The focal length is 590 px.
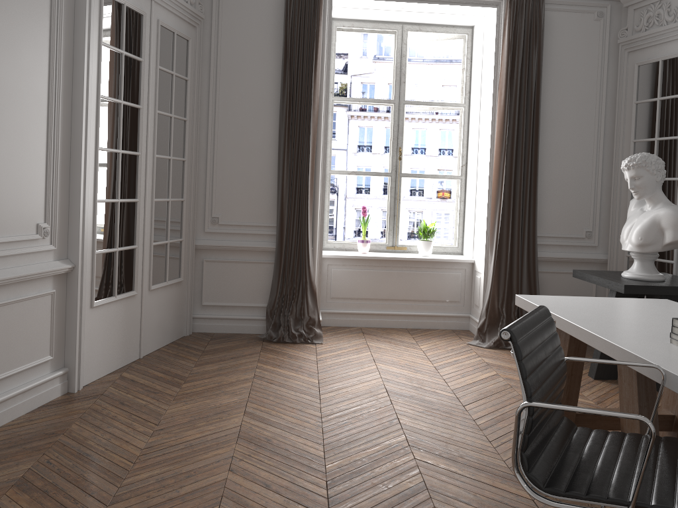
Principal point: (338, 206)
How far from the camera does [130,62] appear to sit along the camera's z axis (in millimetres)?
4036

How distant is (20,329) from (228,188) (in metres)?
2.27

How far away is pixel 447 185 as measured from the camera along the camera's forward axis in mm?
8783

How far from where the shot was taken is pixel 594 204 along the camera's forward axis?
5.38 meters

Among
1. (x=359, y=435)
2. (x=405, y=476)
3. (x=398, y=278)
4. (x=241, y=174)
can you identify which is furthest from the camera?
(x=398, y=278)

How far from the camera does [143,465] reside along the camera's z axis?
2685mm

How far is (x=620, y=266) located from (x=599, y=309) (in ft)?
8.23

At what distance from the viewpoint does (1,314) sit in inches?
120

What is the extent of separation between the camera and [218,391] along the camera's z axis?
369 centimetres

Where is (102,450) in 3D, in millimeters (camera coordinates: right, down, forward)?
(-1143, 1177, 2826)

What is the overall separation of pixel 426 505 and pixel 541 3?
4.34m

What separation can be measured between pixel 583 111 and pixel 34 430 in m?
4.90

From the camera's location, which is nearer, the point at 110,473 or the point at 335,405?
the point at 110,473

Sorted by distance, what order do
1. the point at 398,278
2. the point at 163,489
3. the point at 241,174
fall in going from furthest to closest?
1. the point at 398,278
2. the point at 241,174
3. the point at 163,489

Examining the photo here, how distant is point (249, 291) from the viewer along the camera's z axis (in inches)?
205

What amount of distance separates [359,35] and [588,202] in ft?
15.2

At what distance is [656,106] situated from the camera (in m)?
4.89

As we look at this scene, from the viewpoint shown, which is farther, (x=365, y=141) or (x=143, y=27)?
(x=365, y=141)

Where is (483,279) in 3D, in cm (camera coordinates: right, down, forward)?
(132, 67, 535)

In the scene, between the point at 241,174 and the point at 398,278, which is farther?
the point at 398,278

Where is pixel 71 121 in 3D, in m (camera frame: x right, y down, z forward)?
(-1.62, -0.51, 3.54)

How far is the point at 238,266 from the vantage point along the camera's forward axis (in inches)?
204

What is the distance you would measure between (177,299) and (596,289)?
3763 mm
